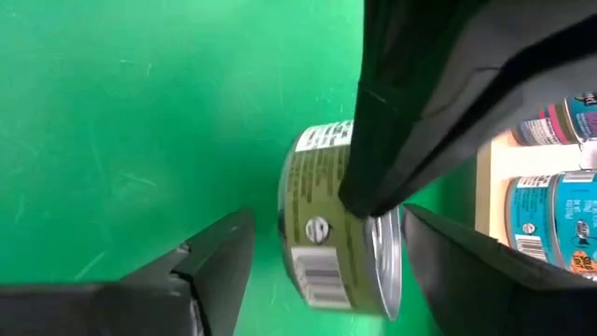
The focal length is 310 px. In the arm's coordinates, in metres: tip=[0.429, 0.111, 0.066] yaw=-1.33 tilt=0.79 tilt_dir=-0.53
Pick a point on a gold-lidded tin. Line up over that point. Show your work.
Gold-lidded tin: pixel (342, 257)
Where the gripper would land: (326, 219)
Offset right in the picture ≈ 0.007 m
Offset up in the picture ≈ -0.013 m
Picture right, in the arm's axes = (cos(yaw), sin(yaw)) = (cos(-1.33), sin(-1.33)) = (0.238, -0.971)
Picture up, in the arm's axes = (-sin(yaw), cos(yaw)) = (0.971, 0.238)
Move = offset right × picture right + offset up × picture up = 0.007 × (0.238, -0.971) + (-0.013) × (0.971, 0.238) = (-0.011, -0.010) m
Target = tip + move = (0.429, 0.111) + (-0.011, -0.010) = (0.418, 0.101) m
Distance to move = √((-0.011)² + (-0.010)²) = 0.015 m
Already lined up (within 0.02 m)? 0.015 < 0.02, so yes
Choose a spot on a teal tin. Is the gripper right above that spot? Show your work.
Teal tin: pixel (529, 195)
Where the gripper would land: (326, 219)
Offset right in the picture ≈ 0.234 m
Offset up in the picture ≈ 0.021 m
Picture right, in the arm's axes = (cos(yaw), sin(yaw)) = (cos(-1.33), sin(-1.33)) = (0.238, -0.971)
Picture up, in the arm's axes = (-sin(yaw), cos(yaw)) = (0.971, 0.238)
Move = offset right × picture right + offset up × picture up = 0.234 × (0.238, -0.971) + 0.021 × (0.971, 0.238) = (0.076, -0.222) m
Target = tip + move = (0.429, 0.111) + (0.076, -0.222) = (0.505, -0.111) m
Distance to move = √(0.076² + (-0.222)²) = 0.235 m
Lined up (within 0.02 m)? 0.235 ≥ 0.02, so no
